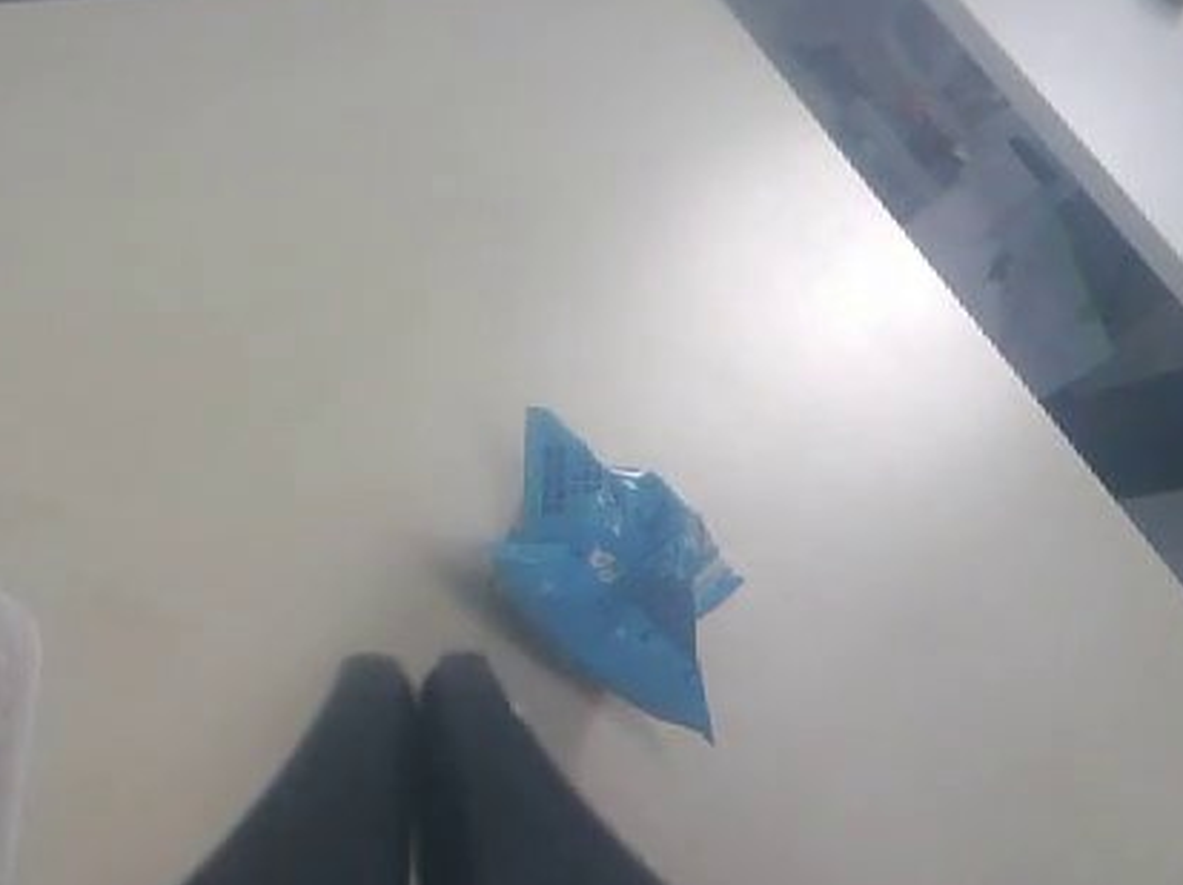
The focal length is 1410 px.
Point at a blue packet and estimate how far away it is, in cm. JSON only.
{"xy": [608, 565], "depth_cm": 54.6}
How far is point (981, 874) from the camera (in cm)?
66.2
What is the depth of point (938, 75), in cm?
143.8
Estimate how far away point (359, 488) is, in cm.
58.5
